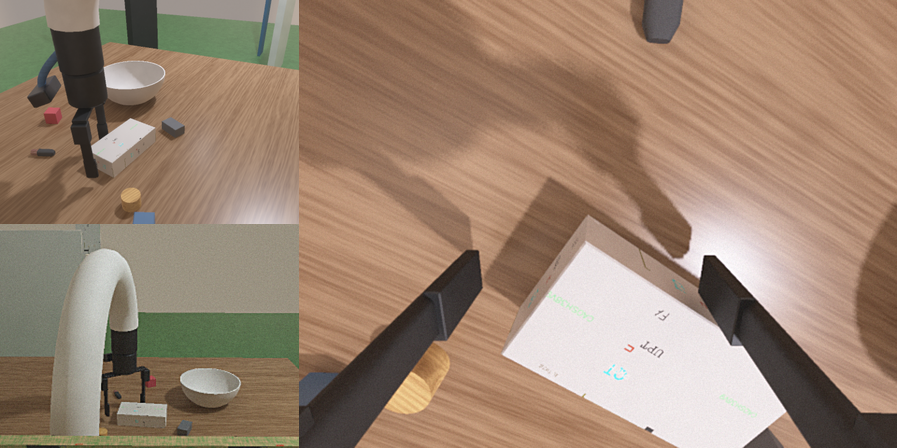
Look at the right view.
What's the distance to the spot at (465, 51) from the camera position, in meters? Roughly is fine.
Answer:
0.13
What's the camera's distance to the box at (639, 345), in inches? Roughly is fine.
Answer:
5
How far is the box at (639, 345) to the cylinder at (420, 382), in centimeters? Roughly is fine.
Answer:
12
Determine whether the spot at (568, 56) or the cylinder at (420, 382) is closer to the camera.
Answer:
spot at (568, 56)
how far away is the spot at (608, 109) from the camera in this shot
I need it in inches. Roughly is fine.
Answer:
6
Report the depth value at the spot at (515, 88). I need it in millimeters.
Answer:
137
